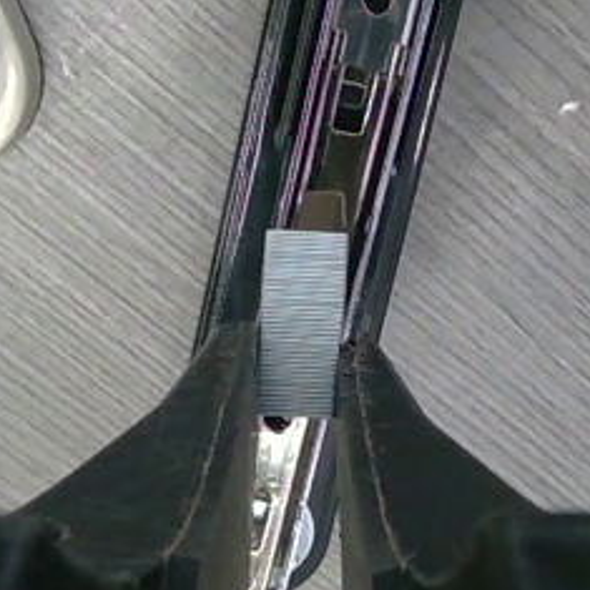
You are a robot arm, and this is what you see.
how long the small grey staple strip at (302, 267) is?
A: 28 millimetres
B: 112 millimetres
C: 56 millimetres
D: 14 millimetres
A
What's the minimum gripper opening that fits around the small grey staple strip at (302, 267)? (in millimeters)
12 millimetres.
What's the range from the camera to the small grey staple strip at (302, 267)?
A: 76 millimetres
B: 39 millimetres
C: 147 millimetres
C
